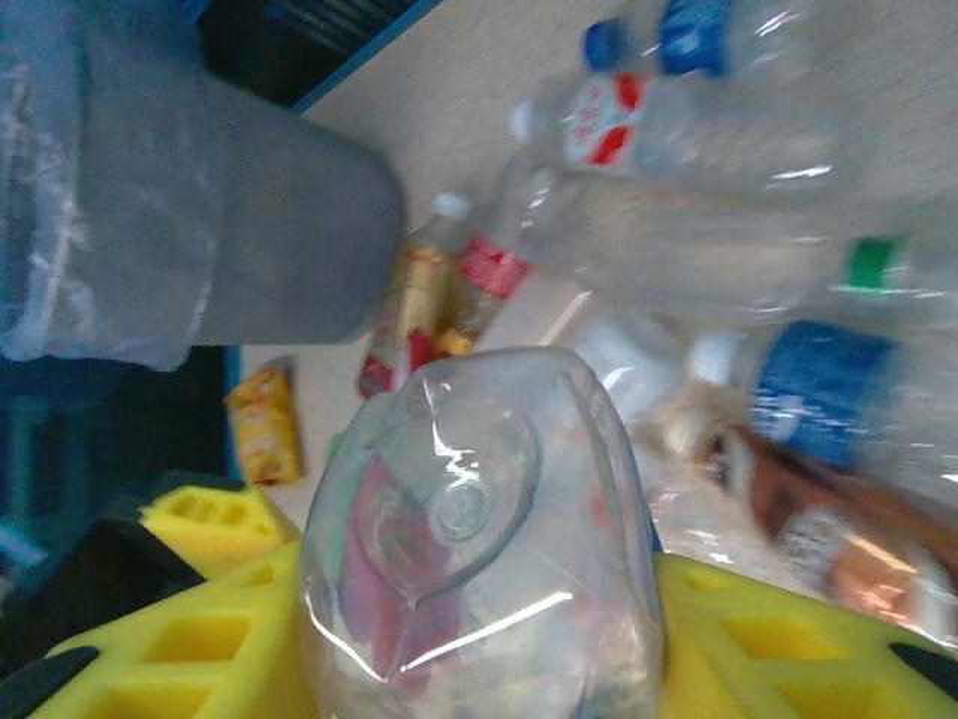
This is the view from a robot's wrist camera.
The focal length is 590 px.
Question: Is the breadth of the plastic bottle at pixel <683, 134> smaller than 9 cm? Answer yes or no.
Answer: yes

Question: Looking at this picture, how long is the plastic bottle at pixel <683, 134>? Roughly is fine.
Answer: 21 cm

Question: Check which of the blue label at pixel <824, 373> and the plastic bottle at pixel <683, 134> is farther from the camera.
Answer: the plastic bottle

